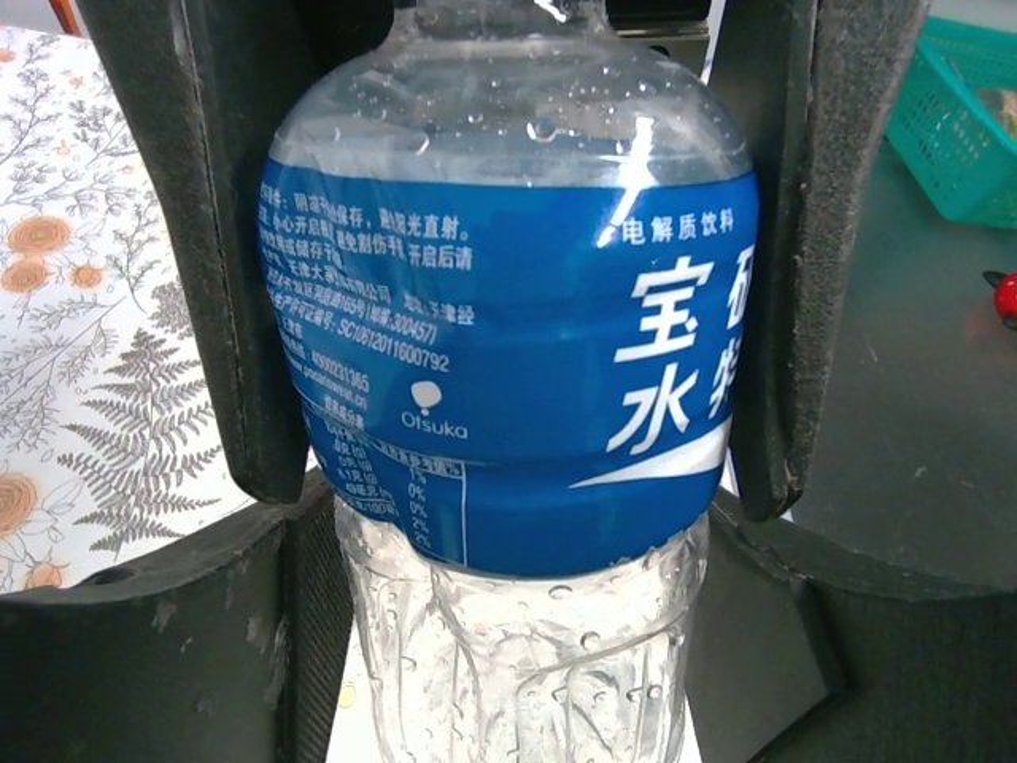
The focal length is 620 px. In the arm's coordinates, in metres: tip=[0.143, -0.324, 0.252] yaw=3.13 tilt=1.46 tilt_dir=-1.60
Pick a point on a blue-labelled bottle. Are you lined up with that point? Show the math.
Blue-labelled bottle: pixel (510, 210)
Spot straight below the gripper: (507, 461)
Error right in the picture ≈ -0.014 m
Error up in the picture ≈ -0.021 m, after correcting for the viewing angle (in raw pixels, the point is above the landing spot)
Picture right, in the arm's axes = (cos(yaw), sin(yaw)) = (cos(3.13), sin(3.13)) = (-1.000, 0.012)
Picture up, in the arm's axes = (-sin(yaw), cos(yaw)) = (-0.012, -1.000)
Move = error right × picture right + error up × picture up = -0.014 × (-1.000, 0.012) + (-0.021) × (-0.012, -1.000) = (0.014, 0.021) m
Goal = tip + move = (0.143, -0.324) + (0.014, 0.021) = (0.157, -0.303) m
Distance to move = √(0.014² + 0.021²) = 0.025 m
Lined up (within 0.02 m)? 0.025 ≥ 0.02, so no
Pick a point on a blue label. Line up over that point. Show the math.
Blue label: pixel (514, 356)
Spot straight below the gripper: (507, 461)
Error right in the picture ≈ -0.012 m
Error up in the picture ≈ -0.030 m, after correcting for the viewing angle (in raw pixels, the point is above the landing spot)
Picture right, in the arm's axes = (cos(yaw), sin(yaw)) = (cos(3.13), sin(3.13)) = (-1.000, 0.012)
Picture up, in the arm's axes = (-sin(yaw), cos(yaw)) = (-0.012, -1.000)
Move = error right × picture right + error up × picture up = -0.012 × (-1.000, 0.012) + (-0.030) × (-0.012, -1.000) = (0.012, 0.030) m
Goal = tip + move = (0.143, -0.324) + (0.012, 0.030) = (0.155, -0.294) m
Distance to move = √(0.012² + 0.030²) = 0.032 m
Lined up before moving (within 0.02 m)? 0.032 ≥ 0.02, so no
